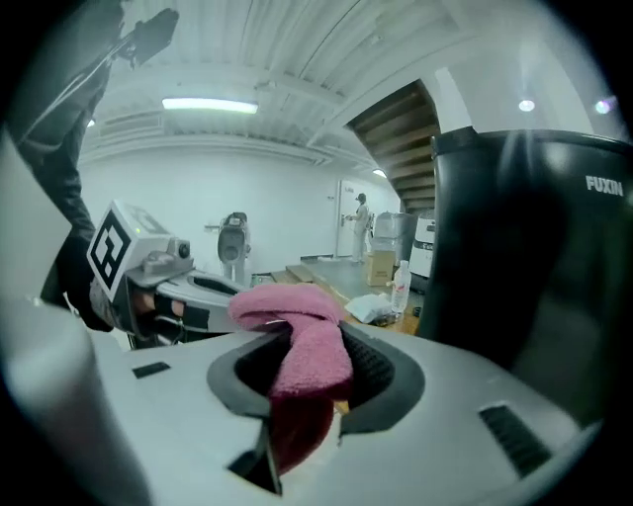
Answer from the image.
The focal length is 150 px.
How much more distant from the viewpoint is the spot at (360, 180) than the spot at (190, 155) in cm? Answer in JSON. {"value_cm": 187}
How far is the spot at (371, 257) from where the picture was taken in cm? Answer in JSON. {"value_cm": 198}
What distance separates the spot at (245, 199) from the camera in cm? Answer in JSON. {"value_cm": 267}
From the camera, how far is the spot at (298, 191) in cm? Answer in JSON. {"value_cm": 314}
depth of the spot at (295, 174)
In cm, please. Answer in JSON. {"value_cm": 303}
